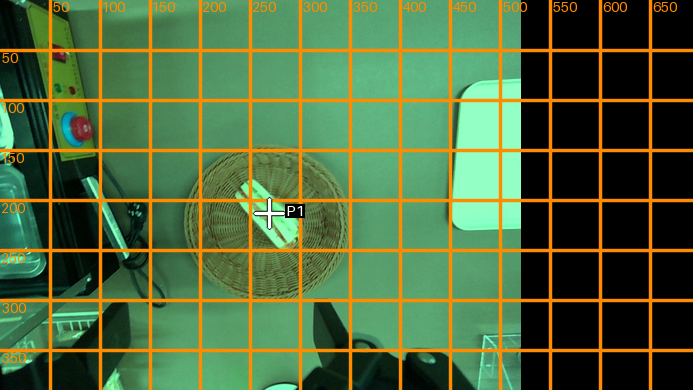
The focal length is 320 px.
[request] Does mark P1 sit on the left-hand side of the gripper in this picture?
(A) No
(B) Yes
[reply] A
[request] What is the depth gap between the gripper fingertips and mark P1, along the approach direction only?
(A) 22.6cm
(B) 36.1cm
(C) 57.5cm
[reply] B
